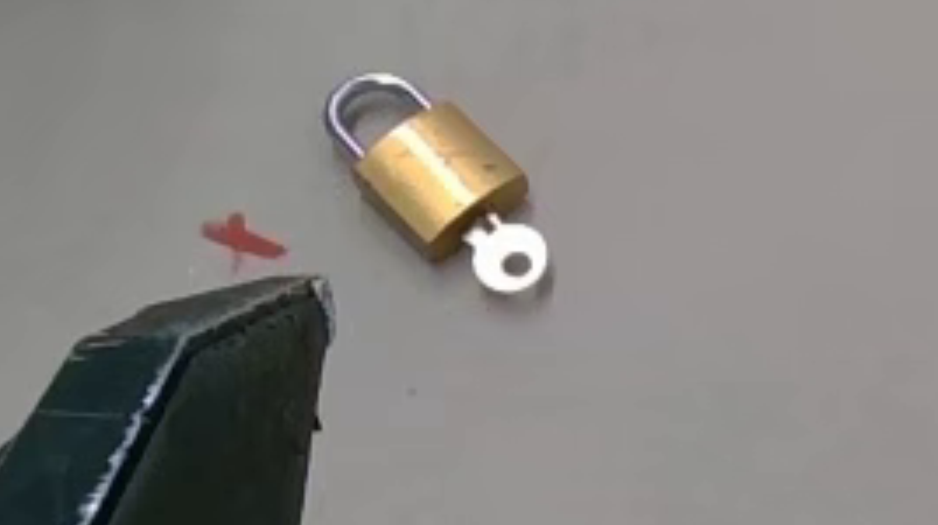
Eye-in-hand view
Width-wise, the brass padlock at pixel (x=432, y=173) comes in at 0.9 in.
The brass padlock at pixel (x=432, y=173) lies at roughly 9.6 in from the camera.
